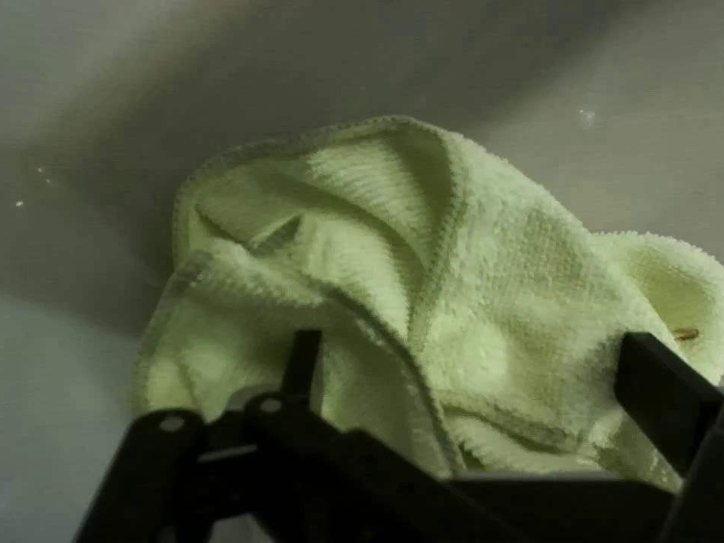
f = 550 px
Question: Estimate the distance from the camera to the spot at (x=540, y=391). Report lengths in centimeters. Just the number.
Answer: 15.1

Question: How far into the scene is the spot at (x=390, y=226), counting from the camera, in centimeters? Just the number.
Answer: 15.9

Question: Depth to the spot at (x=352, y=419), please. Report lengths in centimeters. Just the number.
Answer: 14.6

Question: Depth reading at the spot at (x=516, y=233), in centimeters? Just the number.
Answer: 15.6

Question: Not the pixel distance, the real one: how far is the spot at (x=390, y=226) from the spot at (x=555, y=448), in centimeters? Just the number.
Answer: 7.5

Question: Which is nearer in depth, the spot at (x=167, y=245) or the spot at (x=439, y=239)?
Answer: spot at (x=439, y=239)

